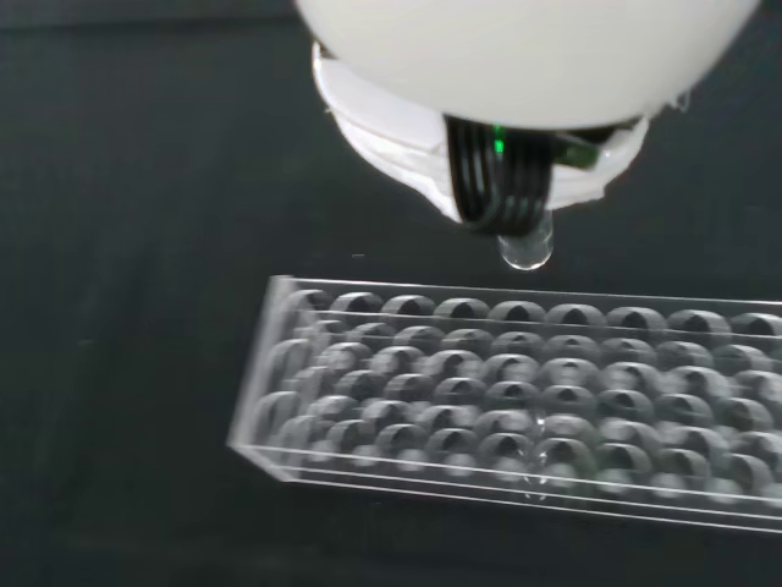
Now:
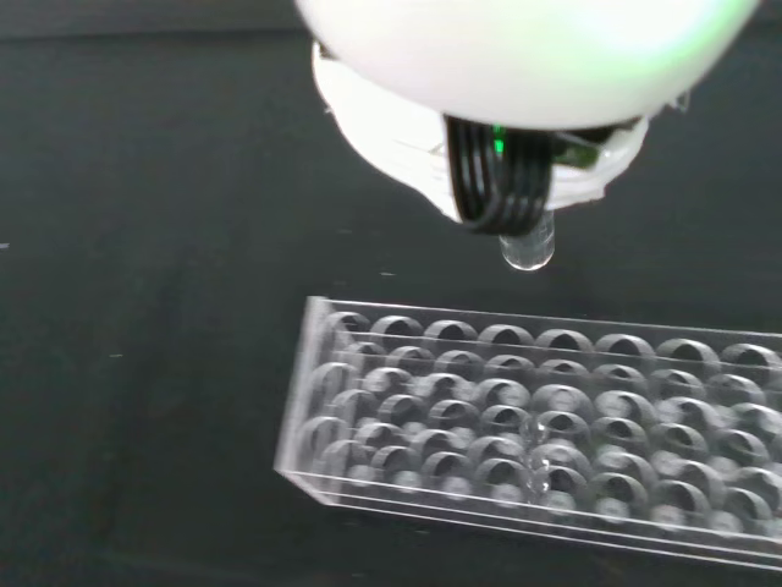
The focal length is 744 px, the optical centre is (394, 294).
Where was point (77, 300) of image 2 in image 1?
[49, 288]
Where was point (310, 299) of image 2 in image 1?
[274, 278]
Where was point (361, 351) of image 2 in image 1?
[328, 331]
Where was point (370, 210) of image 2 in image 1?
[337, 193]
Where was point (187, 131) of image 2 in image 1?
[155, 119]
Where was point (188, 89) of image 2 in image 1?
[156, 78]
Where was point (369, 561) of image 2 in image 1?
[338, 534]
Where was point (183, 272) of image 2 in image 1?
[153, 258]
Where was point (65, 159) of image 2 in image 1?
[35, 150]
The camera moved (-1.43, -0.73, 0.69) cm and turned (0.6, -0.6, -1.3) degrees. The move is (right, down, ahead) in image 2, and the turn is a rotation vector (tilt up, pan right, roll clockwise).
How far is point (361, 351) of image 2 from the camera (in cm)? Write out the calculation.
Match in image 1: (328, 331)
Lens distortion: small
Without the rotation = (328, 331) rotated by (-0.6, 0.6, 1.3) degrees = (335, 337)
Shift in x = 335 - 361 = -26 px
Pixels from centre = 335 - 394 = -59 px
Depth = (focal length * move right - pixels from centre * move ahead) / shift = (744 * (-1.43) - (-59) * 0.69) / (-26) = (-1063.92 - (-40.71)) / (-26) = -1023.21 / (-26) = 39.4 cm
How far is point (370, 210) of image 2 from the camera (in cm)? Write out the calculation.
Match in image 1: (337, 193)
Lens distortion: small
Without the rotation = (337, 193) rotated by (-0.6, 0.6, 1.3) degrees = (347, 200)
Shift in x = 347 - 370 = -23 px
Pixels from centre = 347 - 394 = -47 px
Depth = (focal length * move right - pixels from centre * move ahead) / shift = (744 * (-1.43) - (-47) * 0.69) / (-23) = (-1063.92 - (-32.43)) / (-23) = -1031.49 / (-23) = 44.8 cm
